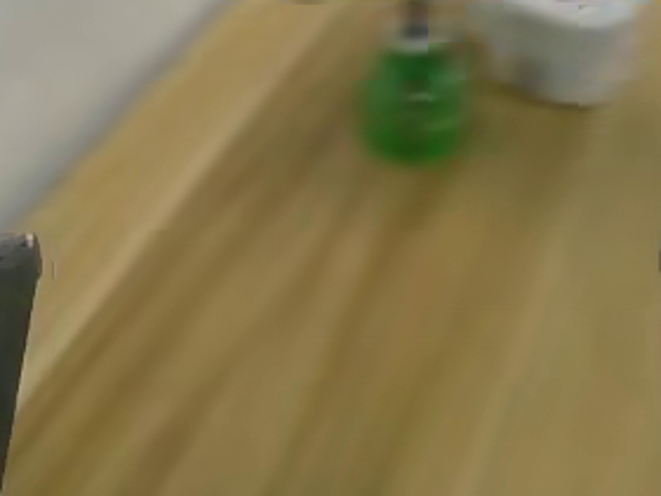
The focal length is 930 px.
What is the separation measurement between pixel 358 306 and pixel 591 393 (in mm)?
81

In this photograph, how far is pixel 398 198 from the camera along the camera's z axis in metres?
0.360

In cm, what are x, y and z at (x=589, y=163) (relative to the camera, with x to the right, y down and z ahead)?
(10.1, -3.4, 36.8)

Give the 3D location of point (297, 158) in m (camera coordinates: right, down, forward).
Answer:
(-0.014, -0.037, 0.380)

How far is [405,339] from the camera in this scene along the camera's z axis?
314 millimetres

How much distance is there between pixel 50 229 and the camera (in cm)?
35.8

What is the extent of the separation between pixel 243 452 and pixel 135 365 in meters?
0.051

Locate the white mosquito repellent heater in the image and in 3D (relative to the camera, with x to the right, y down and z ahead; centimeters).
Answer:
[561,29], at (9.5, -9.0, 38.3)

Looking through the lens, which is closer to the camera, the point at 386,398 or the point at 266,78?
the point at 386,398

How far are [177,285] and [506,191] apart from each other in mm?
130

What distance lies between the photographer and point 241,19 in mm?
456

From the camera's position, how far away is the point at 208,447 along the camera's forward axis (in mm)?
290

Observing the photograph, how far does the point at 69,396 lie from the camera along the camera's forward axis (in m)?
0.305

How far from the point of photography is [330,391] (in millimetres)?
302

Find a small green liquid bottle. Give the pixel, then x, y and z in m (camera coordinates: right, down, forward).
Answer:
(417,102), at (0.034, -0.057, 0.364)

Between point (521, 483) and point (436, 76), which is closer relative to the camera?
point (521, 483)

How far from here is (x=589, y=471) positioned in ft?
0.913

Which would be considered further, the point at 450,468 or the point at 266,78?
the point at 266,78

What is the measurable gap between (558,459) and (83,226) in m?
0.194
